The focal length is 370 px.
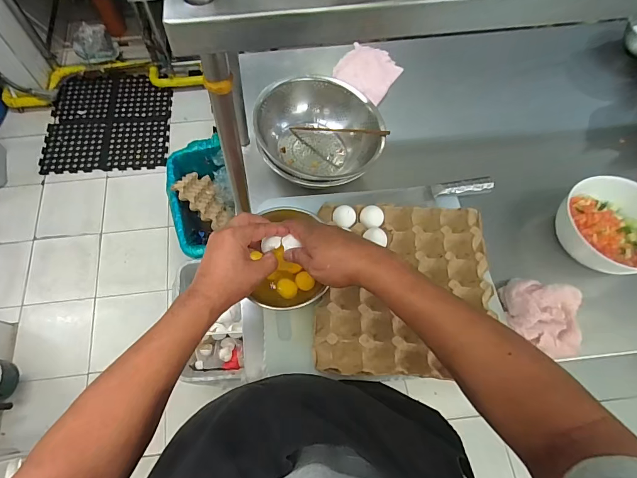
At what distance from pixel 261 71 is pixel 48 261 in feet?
4.137

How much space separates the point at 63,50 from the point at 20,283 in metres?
1.375

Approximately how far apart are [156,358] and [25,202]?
1748 millimetres

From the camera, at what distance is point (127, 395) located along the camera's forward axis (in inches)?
12.99

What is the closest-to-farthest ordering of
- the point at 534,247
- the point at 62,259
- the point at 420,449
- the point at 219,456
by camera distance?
the point at 219,456 → the point at 420,449 → the point at 534,247 → the point at 62,259

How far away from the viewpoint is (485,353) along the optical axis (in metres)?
0.369

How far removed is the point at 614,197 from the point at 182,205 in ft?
3.665

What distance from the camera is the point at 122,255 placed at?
152.1 centimetres

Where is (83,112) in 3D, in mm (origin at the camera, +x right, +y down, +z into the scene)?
(-1245, -670, 1815)

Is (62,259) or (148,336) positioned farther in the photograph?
(62,259)

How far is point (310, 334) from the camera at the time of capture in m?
0.593

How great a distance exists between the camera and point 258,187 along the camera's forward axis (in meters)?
0.799

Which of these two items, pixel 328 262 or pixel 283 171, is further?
pixel 283 171

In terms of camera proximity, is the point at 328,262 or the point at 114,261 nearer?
the point at 328,262

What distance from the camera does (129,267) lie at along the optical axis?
150.9 centimetres

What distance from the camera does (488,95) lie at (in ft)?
3.284

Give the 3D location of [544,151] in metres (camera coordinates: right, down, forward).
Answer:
(0.443, -0.174, 0.785)

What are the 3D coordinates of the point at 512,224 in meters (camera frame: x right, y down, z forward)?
(0.410, -0.032, 0.838)

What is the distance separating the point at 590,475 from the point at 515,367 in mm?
91

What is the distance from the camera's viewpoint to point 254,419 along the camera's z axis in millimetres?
275

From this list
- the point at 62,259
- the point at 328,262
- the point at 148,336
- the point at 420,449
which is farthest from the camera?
the point at 62,259

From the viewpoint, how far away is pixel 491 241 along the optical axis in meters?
0.883

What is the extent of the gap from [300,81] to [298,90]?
0.017 m
